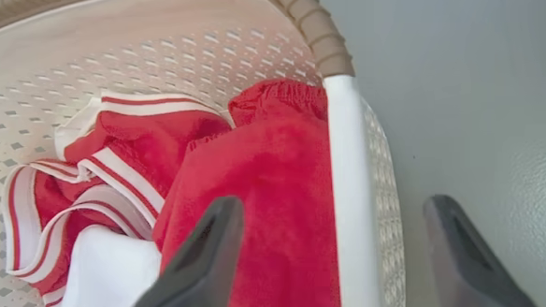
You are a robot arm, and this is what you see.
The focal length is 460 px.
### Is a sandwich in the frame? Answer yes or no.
no

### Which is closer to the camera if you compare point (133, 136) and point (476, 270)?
point (476, 270)

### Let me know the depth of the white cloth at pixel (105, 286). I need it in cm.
25.4 cm

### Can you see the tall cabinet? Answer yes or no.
no

